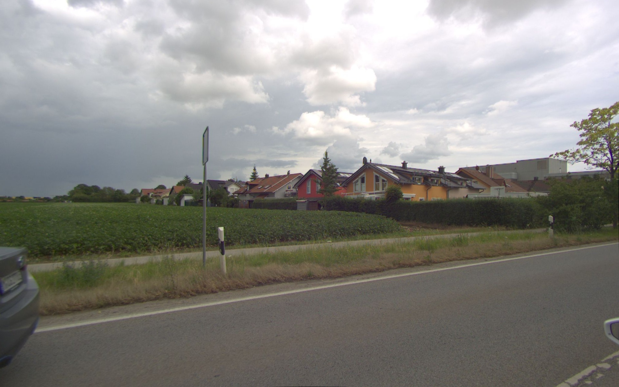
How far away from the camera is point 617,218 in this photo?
2027cm

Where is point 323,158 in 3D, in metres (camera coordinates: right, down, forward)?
(1.38, -4.33, 38.30)

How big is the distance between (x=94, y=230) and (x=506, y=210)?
2404cm

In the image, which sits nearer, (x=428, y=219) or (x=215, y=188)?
(x=428, y=219)

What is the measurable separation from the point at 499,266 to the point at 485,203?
17.1 meters

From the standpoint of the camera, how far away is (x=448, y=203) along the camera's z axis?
25.1 metres

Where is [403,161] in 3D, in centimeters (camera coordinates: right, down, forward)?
(1258, -455, 4338)

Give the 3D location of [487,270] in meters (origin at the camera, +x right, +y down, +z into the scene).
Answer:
(3.88, 1.58, 7.02)

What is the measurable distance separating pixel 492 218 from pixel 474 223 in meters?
1.46

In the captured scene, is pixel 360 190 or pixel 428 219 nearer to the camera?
pixel 428 219

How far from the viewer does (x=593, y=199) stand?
614 inches

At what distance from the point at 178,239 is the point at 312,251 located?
6786 mm

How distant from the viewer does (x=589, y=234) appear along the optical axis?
13.2 m

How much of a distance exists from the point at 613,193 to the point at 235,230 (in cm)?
1944

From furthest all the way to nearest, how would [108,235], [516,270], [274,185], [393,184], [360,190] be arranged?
[274,185], [360,190], [393,184], [108,235], [516,270]

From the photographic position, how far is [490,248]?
371 inches

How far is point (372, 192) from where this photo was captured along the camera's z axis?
36654mm

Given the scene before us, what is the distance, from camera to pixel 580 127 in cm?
1909

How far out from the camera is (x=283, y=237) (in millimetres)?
14512

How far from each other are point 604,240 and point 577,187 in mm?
5820

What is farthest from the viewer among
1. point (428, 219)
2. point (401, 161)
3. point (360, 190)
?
point (401, 161)

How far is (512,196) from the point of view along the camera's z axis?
22.8 metres

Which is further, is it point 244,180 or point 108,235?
point 244,180
